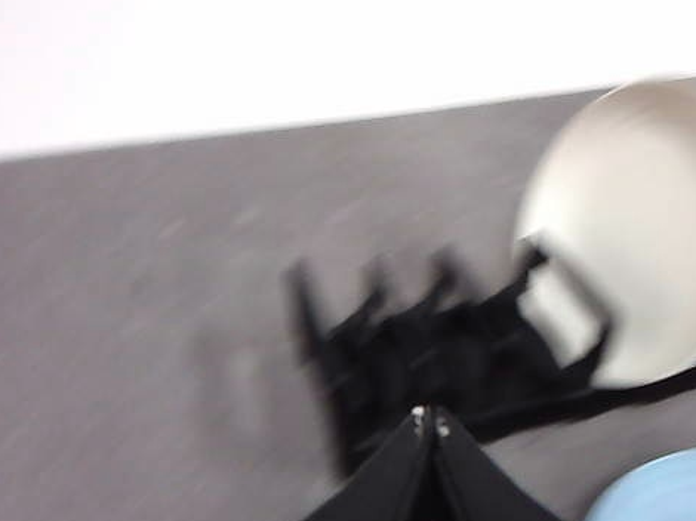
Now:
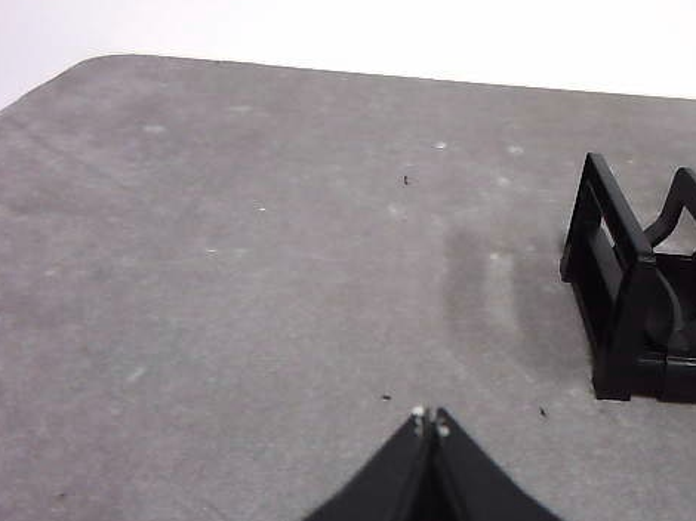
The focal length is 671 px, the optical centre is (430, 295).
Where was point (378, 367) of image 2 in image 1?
[142, 514]
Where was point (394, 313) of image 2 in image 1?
[150, 448]
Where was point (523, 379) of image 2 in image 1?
[274, 482]
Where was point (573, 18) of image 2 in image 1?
[278, 61]
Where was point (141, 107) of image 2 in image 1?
out of view
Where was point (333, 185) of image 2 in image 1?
[69, 309]
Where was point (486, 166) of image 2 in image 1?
[221, 243]
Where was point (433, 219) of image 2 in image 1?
[176, 324]
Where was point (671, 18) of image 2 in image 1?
[367, 47]
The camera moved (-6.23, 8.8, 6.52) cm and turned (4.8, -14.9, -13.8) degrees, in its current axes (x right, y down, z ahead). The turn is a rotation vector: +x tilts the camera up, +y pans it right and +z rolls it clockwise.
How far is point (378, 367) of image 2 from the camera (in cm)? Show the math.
In image 1: (142, 514)
Lens distortion: small
With the camera's turn undone = (142, 514) rotated by (-4.8, 14.9, 13.8) degrees = (279, 505)
Parallax in y = 505 - 367 = 138 px
Pixels from centre = 505 - 295 = 210 px
Depth = (focal length · move down - pixels from centre · move ahead) / parallax = (671 · 8.8 - 210 · 6.52) / 138 = (5904.8 - 1369.2) / 138 = 4535.6 / 138 = 32.9 cm
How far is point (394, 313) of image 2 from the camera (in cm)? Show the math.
In image 1: (150, 448)
Lens distortion: small
With the camera's turn undone = (150, 448) rotated by (-4.8, 14.9, 13.8) degrees = (302, 447)
Parallax in y = 447 - 313 = 134 px
Pixels from centre = 447 - 295 = 152 px
Depth = (focal length · move down - pixels from centre · move ahead) / parallax = (671 · 8.8 - 152 · 6.52) / 134 = (5904.8 - 991.04) / 134 = 4913.76 / 134 = 36.7 cm
